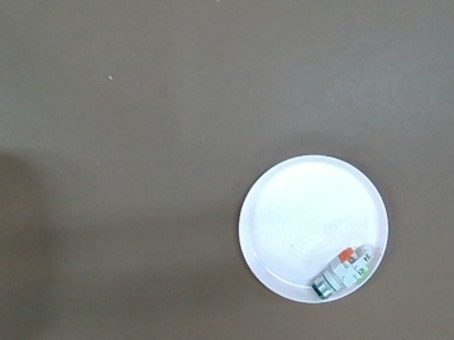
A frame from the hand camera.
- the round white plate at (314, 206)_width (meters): 0.183
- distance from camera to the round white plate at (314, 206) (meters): 0.616
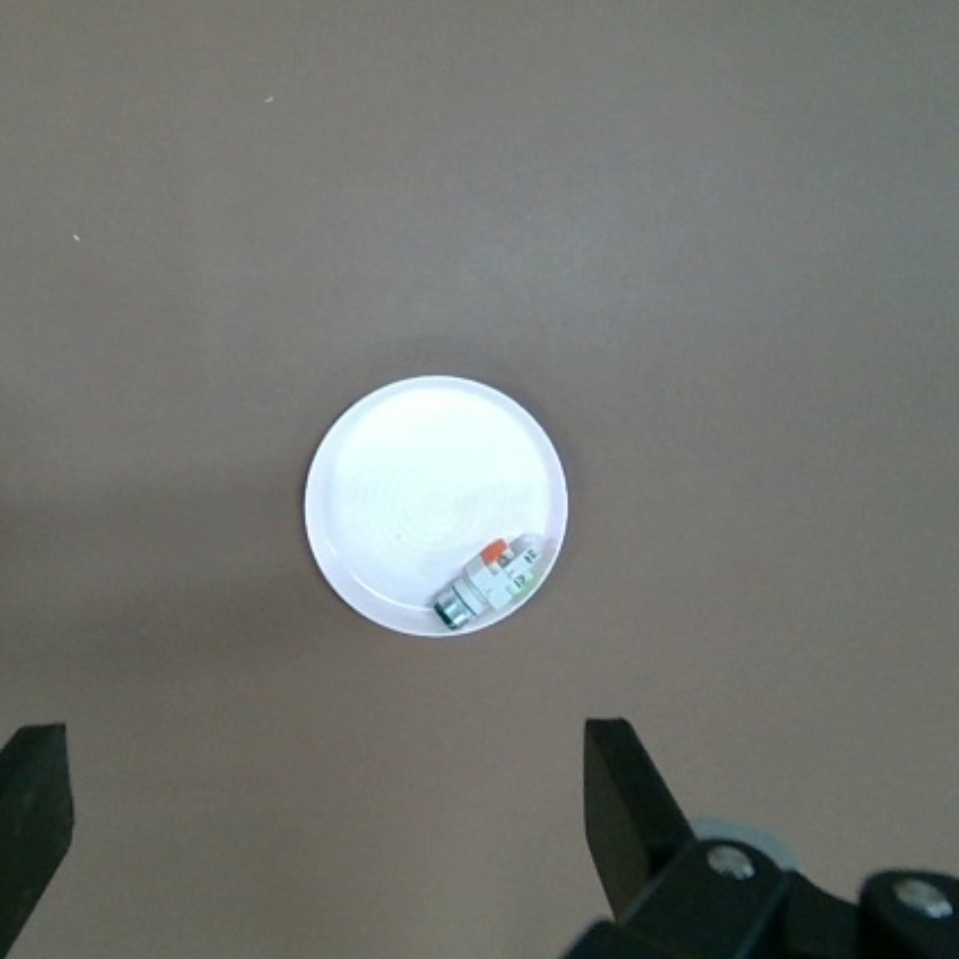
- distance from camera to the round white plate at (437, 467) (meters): 0.625
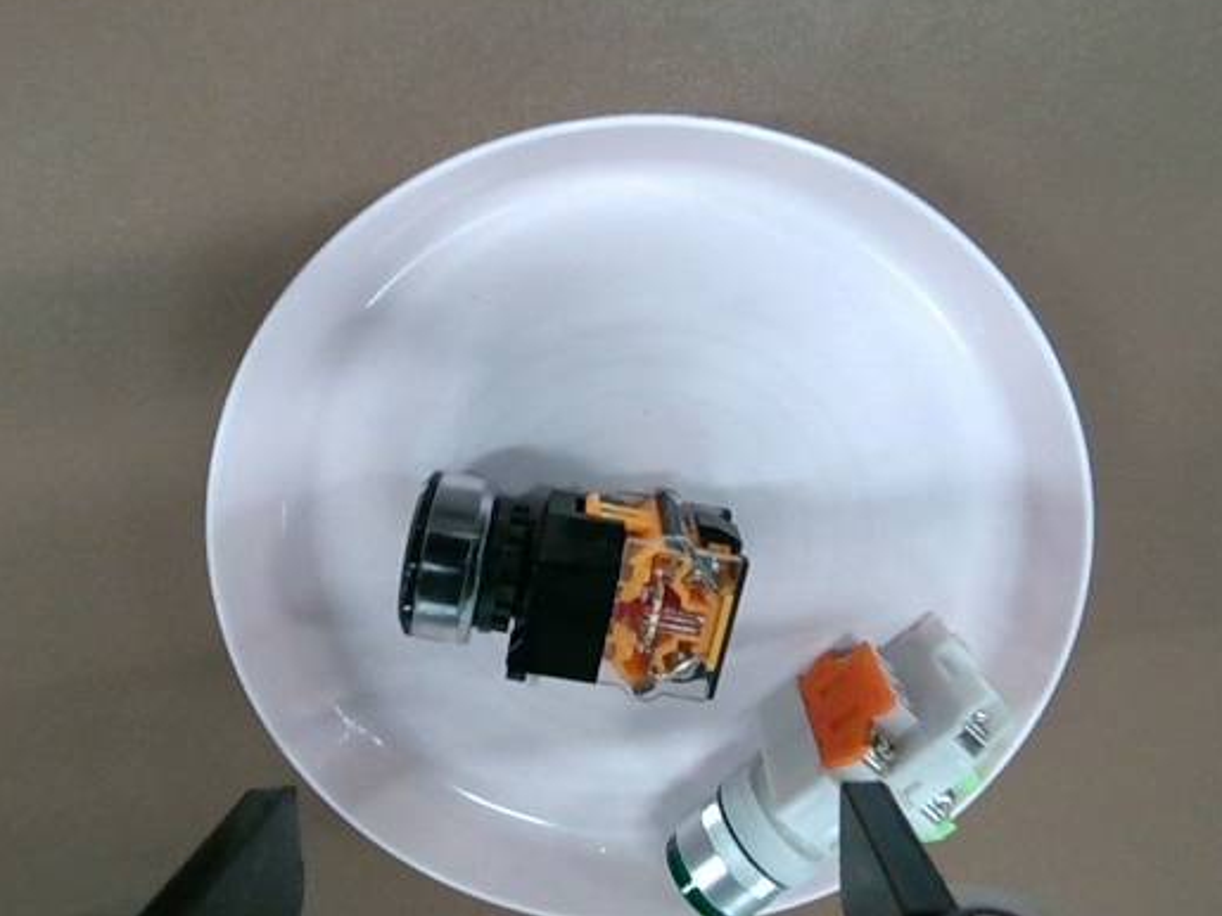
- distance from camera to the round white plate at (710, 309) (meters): 0.189
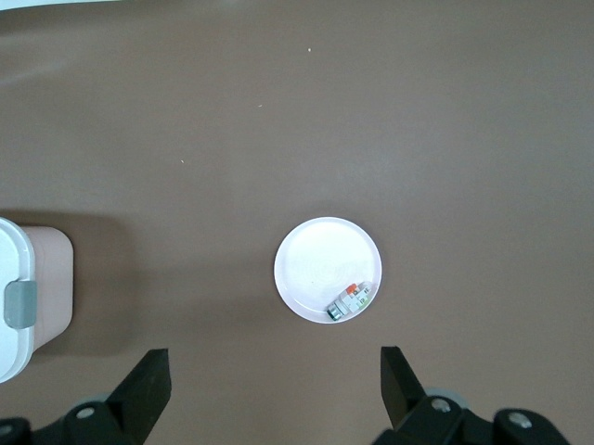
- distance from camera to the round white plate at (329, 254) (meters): 0.629
